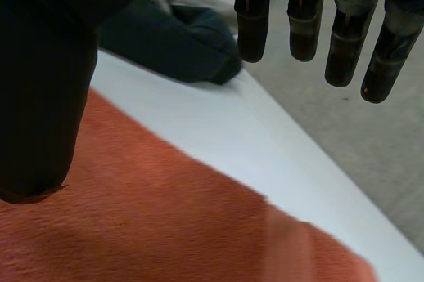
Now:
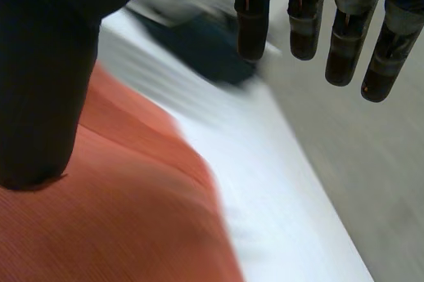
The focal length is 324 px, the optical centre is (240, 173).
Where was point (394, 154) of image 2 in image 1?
[396, 98]
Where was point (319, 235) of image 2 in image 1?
[330, 211]
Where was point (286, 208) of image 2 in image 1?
[275, 188]
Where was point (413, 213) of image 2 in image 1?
out of view
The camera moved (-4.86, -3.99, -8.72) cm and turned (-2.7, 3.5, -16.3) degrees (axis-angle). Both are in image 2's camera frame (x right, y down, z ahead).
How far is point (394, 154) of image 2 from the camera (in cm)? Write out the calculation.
Match in image 1: (396, 98)
Lens distortion: small
With the camera's turn undone = (396, 98) rotated by (2.7, -3.5, 16.3) degrees = (390, 128)
Shift in y = 128 - 154 = -26 px
Pixels from centre = 128 - 173 = -45 px
Depth = (focal length × move down - pixels from centre × move ahead) / shift = (324 × (-3.99) - (-45) × (-8.72)) / (-26) = (-1292.76 - 392.4) / (-26) = -1685.16 / (-26) = 64.8 cm
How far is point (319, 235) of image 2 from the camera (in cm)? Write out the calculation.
Match in image 1: (330, 211)
Lens distortion: small
With the camera's turn undone = (330, 211) rotated by (2.7, -3.5, 16.3) degrees = (297, 216)
Shift in x = 297 - 319 = -22 px
Pixels from centre = 297 - 240 = 57 px
Depth = (focal length × move right - pixels from centre × move ahead) / shift = (324 × (-4.86) - 57 × (-8.72)) / (-22) = (-1574.64 - (-497.04)) / (-22) = -1077.6 / (-22) = 49.0 cm
